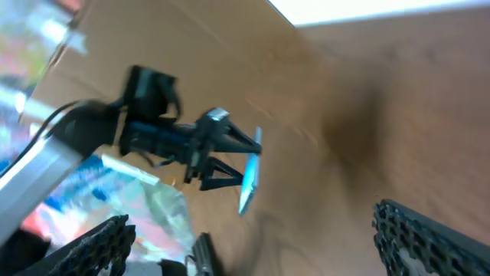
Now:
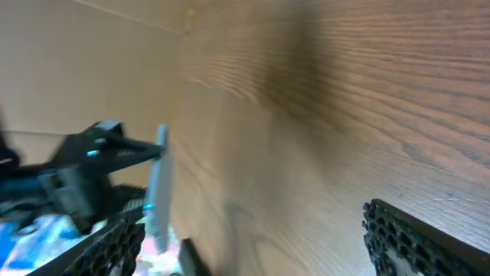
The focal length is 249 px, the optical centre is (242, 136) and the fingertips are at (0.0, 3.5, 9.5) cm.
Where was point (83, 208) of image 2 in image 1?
[201, 167]
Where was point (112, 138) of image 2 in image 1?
[234, 129]
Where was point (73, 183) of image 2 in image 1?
[209, 148]
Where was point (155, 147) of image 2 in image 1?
[258, 145]
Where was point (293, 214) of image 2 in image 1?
[324, 233]
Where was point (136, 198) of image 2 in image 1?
[223, 171]
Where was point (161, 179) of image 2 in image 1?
[259, 169]
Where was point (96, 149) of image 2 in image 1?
[226, 134]
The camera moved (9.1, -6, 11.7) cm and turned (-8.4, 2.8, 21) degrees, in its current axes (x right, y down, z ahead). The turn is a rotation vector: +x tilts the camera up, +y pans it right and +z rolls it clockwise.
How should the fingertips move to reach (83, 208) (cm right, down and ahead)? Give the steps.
Match in image 1: (201, 167)
Lens distortion: small
Without the rotation = (201, 167) rotated by (8.4, -2.8, -21) degrees = (196, 146)
Disparity in x = 196 - 83 = 113 px
Pixels from centre = 196 - 242 = -46 px
Depth = (focal length × move right - pixels from centre × move ahead) / disparity = (249 × 9.1 - (-46) × 11.7) / 113 = (2265.9 - (-538.2)) / 113 = 2804.1 / 113 = 24.8 cm
Right of the camera = (x - centre x) × depth / focal length = (83 - 242) × 24.8 / 249 = -15.8 cm
Down from the camera = (y - centre y) × depth / focal length = (208 - 136) × 24.8 / 249 = 7.2 cm
From the fingertips = (right, down, depth) - fingertips = (-15.8, 7.2, 24.8) - (0.0, 3.5, 9.5) = (-15.8, 3.7, 15.3) cm
Between the fingers? no
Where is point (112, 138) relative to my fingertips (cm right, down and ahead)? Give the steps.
Match in image 1: (234, 129)
Lens distortion: small
Without the rotation = (234, 129) rotated by (8.4, -2.8, -21) degrees = (213, 98)
Disparity in x = 213 - 112 = 101 px
Pixels from centre = 213 - 242 = -29 px
Depth = (focal length × move right - pixels from centre × move ahead) / disparity = (249 × 9.1 - (-29) × 11.7) / 101 = (2265.9 - (-339.3)) / 101 = 2605.2 / 101 = 25.8 cm
Right of the camera = (x - centre x) × depth / focal length = (112 - 242) × 25.8 / 249 = -13.5 cm
Down from the camera = (y - centre y) × depth / focal length = (138 - 136) × 25.8 / 249 = 0.2 cm
From the fingertips = (right, down, depth) - fingertips = (-13.5, 0.2, 25.8) - (0.0, 3.5, 9.5) = (-13.5, -3.3, 16.3) cm
Between the fingers? no
